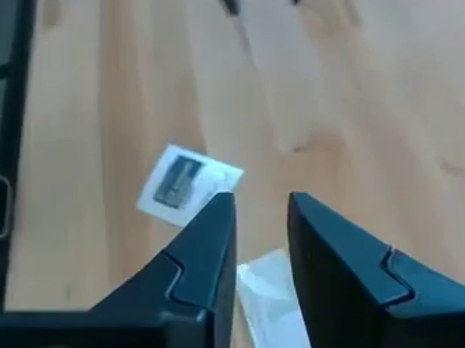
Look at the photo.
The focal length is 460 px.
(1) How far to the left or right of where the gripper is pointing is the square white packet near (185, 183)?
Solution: left by 3.9 centimeters
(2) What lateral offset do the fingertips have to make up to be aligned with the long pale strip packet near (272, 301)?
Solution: right by 1.4 centimeters
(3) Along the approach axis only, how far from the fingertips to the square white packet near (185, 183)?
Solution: 17.5 centimeters
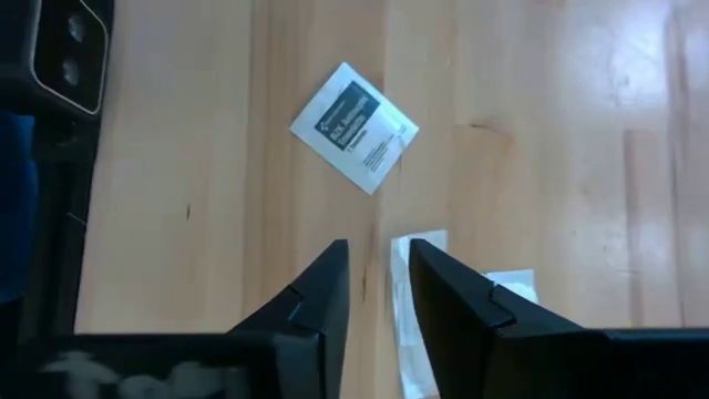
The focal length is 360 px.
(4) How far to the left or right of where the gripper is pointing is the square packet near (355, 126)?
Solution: left by 1.0 centimeters
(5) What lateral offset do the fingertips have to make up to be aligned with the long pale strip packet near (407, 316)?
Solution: right by 1.9 centimeters
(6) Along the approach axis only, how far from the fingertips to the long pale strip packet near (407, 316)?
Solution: 6.6 centimeters
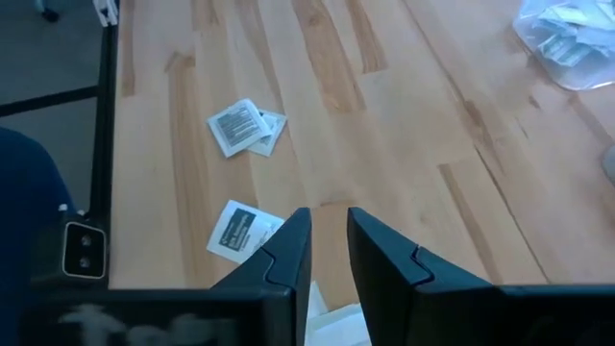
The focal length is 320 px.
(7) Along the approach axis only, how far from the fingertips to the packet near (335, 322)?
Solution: 9.5 centimeters
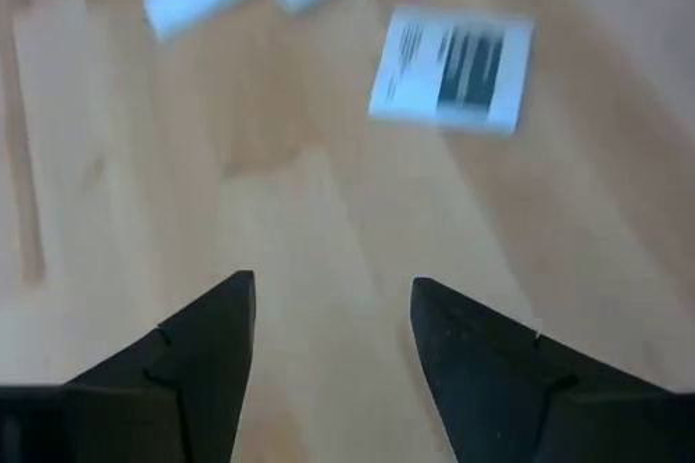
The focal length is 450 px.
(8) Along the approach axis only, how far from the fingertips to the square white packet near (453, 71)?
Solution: 9.5 centimeters
